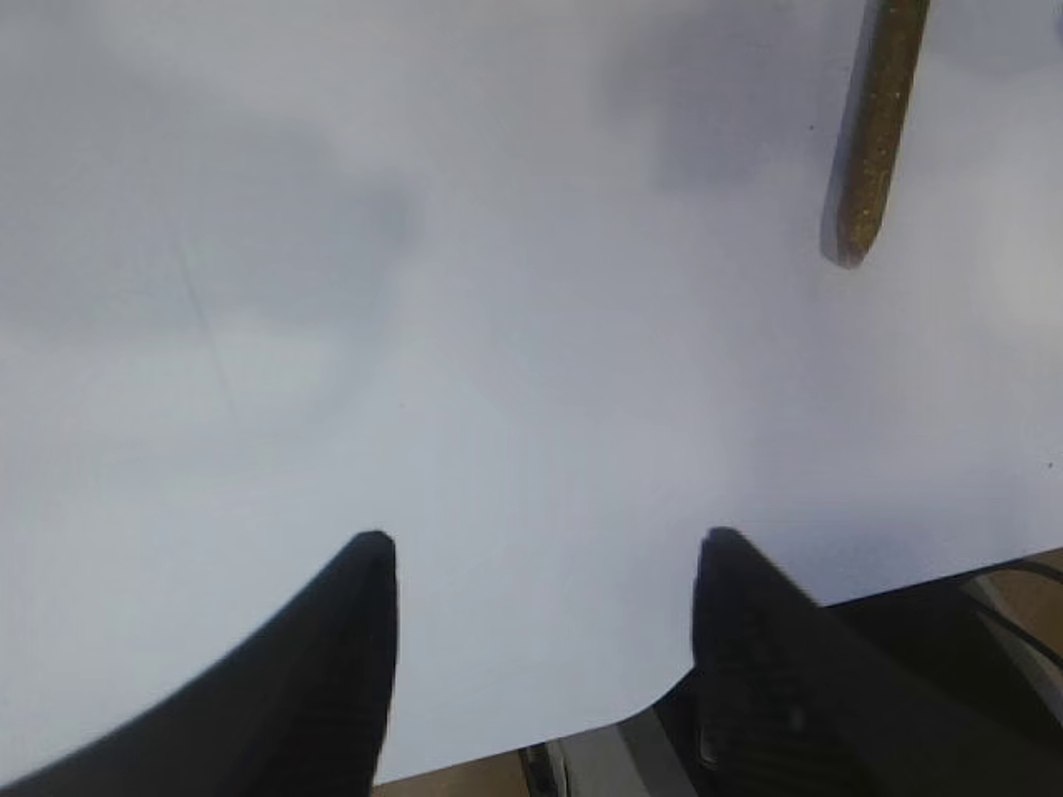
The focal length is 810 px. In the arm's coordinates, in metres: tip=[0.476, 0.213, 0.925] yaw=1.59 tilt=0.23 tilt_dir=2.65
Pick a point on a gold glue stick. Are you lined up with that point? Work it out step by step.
Gold glue stick: at (877, 133)
Spot straight below the gripper: (487, 388)
Offset right in the image ≈ 0.124 m
Offset up in the image ≈ 0.084 m
Image right, in the arm's axes = (cos(yaw), sin(yaw)) = (cos(1.59), sin(1.59)) = (-0.019, 1.000)
Image up, in the arm's axes = (-sin(yaw), cos(yaw)) = (-1.000, -0.019)
Move = offset right × image right + offset up × image up = 0.124 × (-0.019, 1.000) + 0.084 × (-1.000, -0.019) = (-0.086, 0.122) m
Goal = tip + move = (0.476, 0.213) + (-0.086, 0.122) = (0.390, 0.335) m
Length of the move = √((-0.086)² + 0.122²) = 0.149 m
Lined up (within 0.02 m)? 0.149 ≥ 0.02, so no
